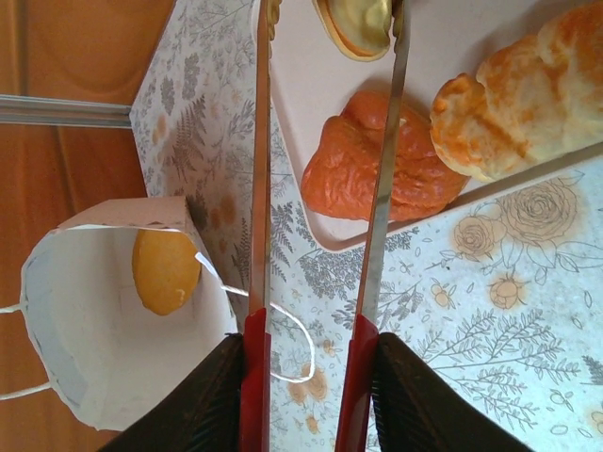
### Estimate how far the beige tray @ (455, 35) sits to the left or right of the gripper tips. (Unit: inches) No need to be exact. Say it as you would aloud.
four inches to the right

### My hand camera: how far up or down to the beige tray from my aim? (Unit: inches) No need to be exact. Say it as you would aloud.
three inches up

### Estimate how much forward motion is left before the fingertips come level with the beige tray. (Unit: inches) No need to be exact. Say it as you would aloud.
seven inches

